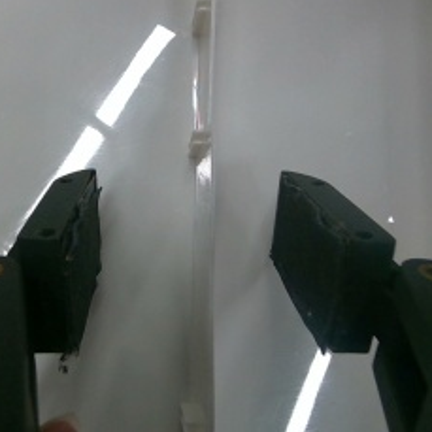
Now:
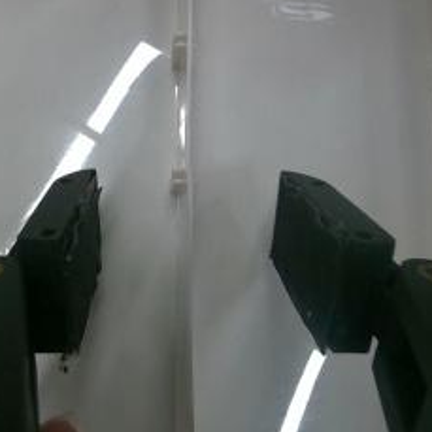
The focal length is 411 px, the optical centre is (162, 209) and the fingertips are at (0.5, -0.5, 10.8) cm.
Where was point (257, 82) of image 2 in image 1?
[273, 63]
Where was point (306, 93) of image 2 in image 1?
[323, 72]
